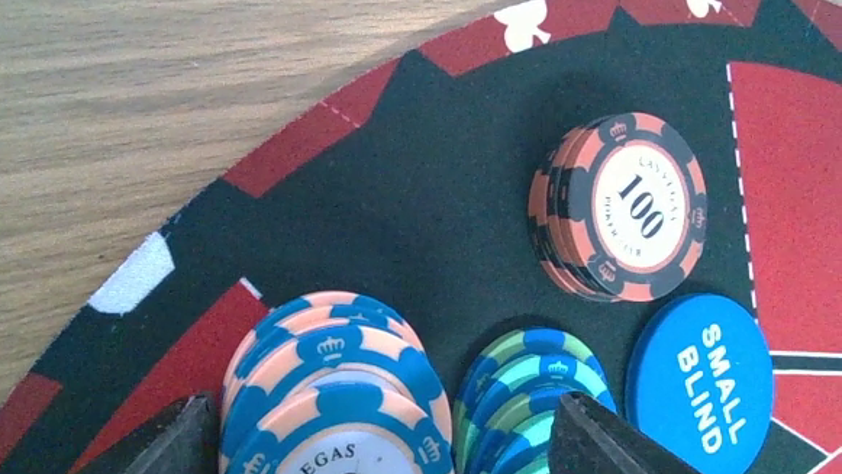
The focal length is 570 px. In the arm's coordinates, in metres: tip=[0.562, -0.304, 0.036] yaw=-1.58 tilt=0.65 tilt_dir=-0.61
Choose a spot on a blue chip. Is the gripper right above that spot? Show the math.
Blue chip: at (699, 376)
Going straight down, the gripper lands at: (380, 430)
Gap right in the image ≈ 0.088 m
Gap up in the image ≈ 0.000 m
Image right, in the arm's axes = (cos(yaw), sin(yaw)) = (cos(-1.58), sin(-1.58)) = (-0.009, -1.000)
Image up, in the arm's axes = (-sin(yaw), cos(yaw)) = (1.000, -0.009)
Move = gap right × image right + gap up × image up = 0.088 × (-0.009, -1.000) + 0.000 × (1.000, -0.009) = (-0.001, -0.088) m
Goal = tip + move = (0.562, -0.304) + (-0.001, -0.088) = (0.561, -0.392) m
Length of the move = √((-0.001)² + (-0.088)²) = 0.088 m
Lined up (within 0.02 m)? 0.088 ≥ 0.02, so no
